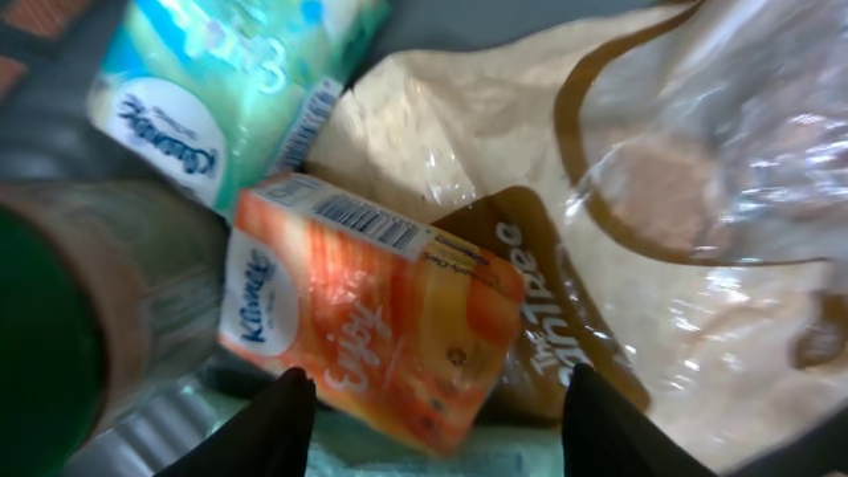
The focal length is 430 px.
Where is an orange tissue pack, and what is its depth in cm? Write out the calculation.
Location: (378, 330)
Endpoints: (228, 253), (502, 370)
Span in pixels = sqrt((502 - 228)^2 + (370 - 253)^2) = 298 px
True span ≈ 7.6 cm
Distance from the camera = focal length * true span / span in pixels = 430 * 7.6 / 298 = 11.0 cm
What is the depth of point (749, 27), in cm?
10.0
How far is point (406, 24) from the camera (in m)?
0.128
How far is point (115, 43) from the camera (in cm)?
11.3
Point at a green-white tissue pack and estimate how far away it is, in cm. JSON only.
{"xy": [217, 92], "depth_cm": 11.2}
